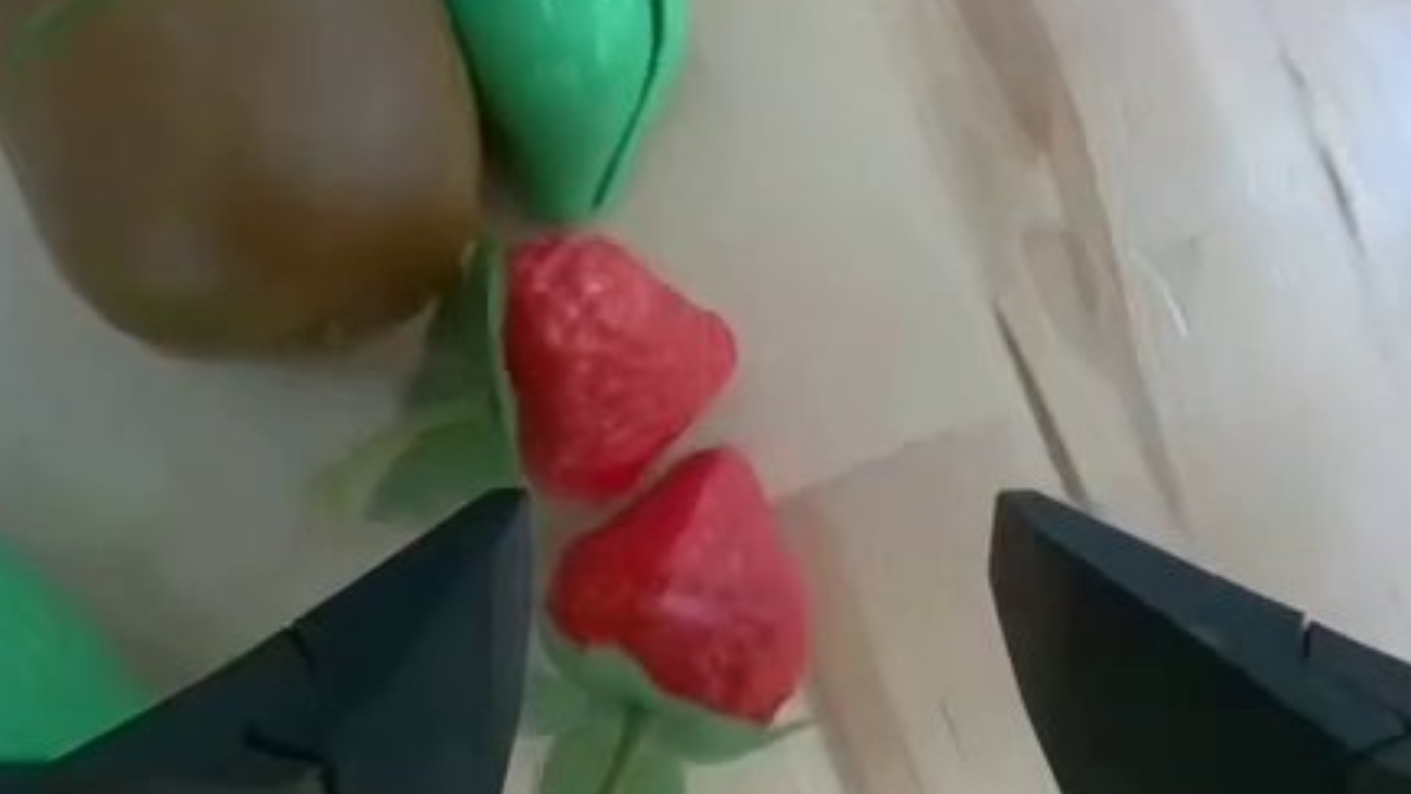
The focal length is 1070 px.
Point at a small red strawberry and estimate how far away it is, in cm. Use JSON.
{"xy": [677, 584], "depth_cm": 12.2}
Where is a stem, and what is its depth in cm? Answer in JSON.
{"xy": [346, 483], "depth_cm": 13.9}
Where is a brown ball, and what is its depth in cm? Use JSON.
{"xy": [222, 66], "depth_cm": 10.1}
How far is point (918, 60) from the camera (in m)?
0.15
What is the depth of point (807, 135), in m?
0.15
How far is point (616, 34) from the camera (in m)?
0.13
